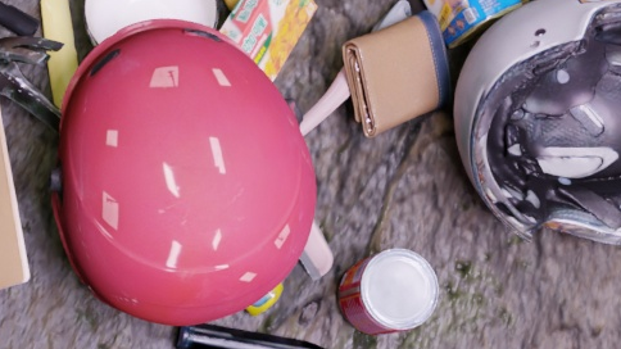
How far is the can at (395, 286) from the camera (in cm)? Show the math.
Opposite edges: (337, 291), (440, 291)
True size ≈ 8.6 cm
Size in pixels = 440 - 337 = 103 px
Focal length ≈ 1180 px
Distance = focal length * true size / size in pixels = 1180 * 8.6 / 103 = 98.5 cm
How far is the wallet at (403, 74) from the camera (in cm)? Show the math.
Opposite edges: (349, 91), (448, 53)
True size ≈ 9.4 cm
Size in pixels = sqrt((448 - 349)^2 + (91 - 53)^2) = 106 px
Distance = focal length * true size / size in pixels = 1180 * 9.4 / 106 = 104.6 cm
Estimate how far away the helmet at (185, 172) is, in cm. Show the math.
Opposite edges: (185, 21), (185, 325)
True size ≈ 22.9 cm
Size in pixels = 325 - 21 = 304 px
Distance = focal length * true size / size in pixels = 1180 * 22.9 / 304 = 88.9 cm
